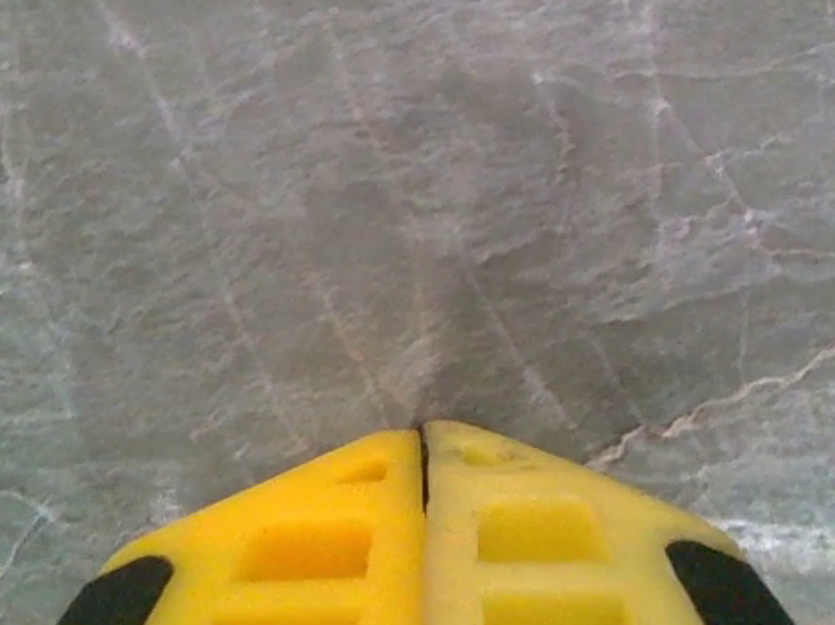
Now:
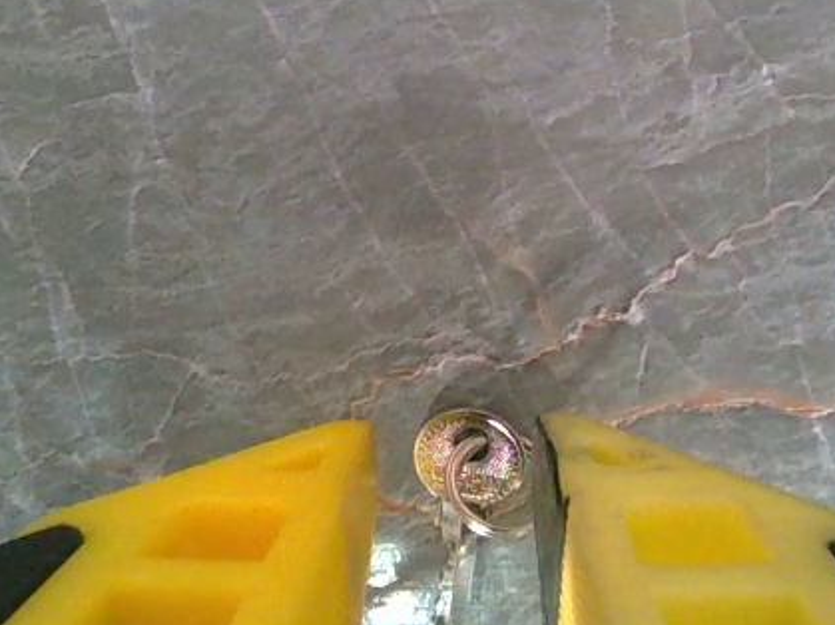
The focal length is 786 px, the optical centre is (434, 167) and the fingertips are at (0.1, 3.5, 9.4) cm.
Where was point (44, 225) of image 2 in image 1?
out of view
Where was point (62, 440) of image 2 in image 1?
out of view
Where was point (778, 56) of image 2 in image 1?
[765, 201]
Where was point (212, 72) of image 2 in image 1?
[92, 167]
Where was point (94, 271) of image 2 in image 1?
out of view
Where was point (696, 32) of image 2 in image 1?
[668, 165]
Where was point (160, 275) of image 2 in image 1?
[13, 399]
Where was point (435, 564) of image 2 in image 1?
out of view
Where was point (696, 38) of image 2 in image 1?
[668, 172]
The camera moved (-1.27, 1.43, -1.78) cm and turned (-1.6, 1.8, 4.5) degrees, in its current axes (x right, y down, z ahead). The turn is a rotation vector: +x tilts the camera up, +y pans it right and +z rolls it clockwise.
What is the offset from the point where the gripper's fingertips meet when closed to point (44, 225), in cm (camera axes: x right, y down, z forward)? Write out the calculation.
Same point in image 1: out of view, so can't triangulate
Depth by eye ≈ 11.1 cm
Right of the camera = (x - centre x) * depth / focal length = (44 - 434) * 11.1 / 786 = -5.5 cm
Down from the camera = (y - centre y) * depth / focal length = (225 - 167) * 11.1 / 786 = 0.8 cm
From the fingertips = (right, down, depth) - fingertips = (-5.5, 0.8, 11.1) - (0.1, 3.5, 9.4) = (-5.6, -2.7, 1.7) cm
Between the fingers? no
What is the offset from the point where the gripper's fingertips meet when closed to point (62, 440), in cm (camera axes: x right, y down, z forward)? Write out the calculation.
Same point in image 1: out of view, so can't triangulate
Depth by eye ≈ 11.1 cm
Right of the camera = (x - centre x) * depth / focal length = (62 - 434) * 11.1 / 786 = -5.3 cm
Down from the camera = (y - centre y) * depth / focal length = (440 - 167) * 11.1 / 786 = 3.9 cm
From the fingertips = (right, down, depth) - fingertips = (-5.3, 3.9, 11.1) - (0.1, 3.5, 9.4) = (-5.4, 0.4, 1.7) cm
Between the fingers? no
